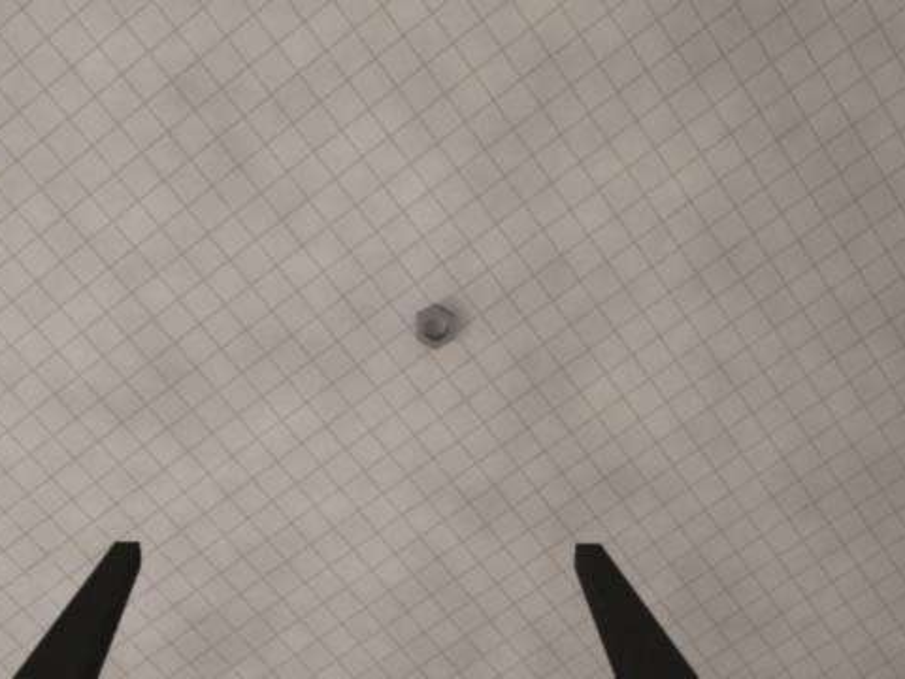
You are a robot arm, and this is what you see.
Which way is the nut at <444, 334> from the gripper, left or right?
right
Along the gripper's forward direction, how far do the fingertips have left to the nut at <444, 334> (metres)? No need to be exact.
0.25
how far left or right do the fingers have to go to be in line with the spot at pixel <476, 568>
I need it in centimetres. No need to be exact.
right by 5
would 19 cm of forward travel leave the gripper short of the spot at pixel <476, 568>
Yes
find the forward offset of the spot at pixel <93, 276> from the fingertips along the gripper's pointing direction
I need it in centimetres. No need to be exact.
25
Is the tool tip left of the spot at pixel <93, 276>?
No
